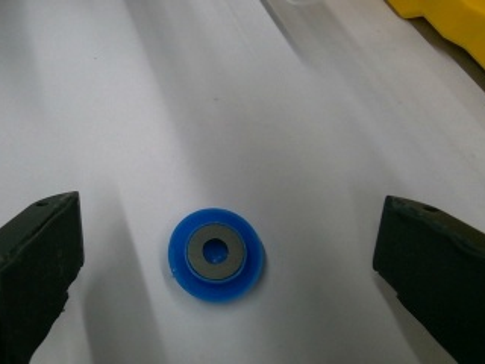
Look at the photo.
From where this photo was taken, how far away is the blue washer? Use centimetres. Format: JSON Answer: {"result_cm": 10}
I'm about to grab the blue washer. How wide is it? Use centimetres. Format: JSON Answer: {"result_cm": 3}
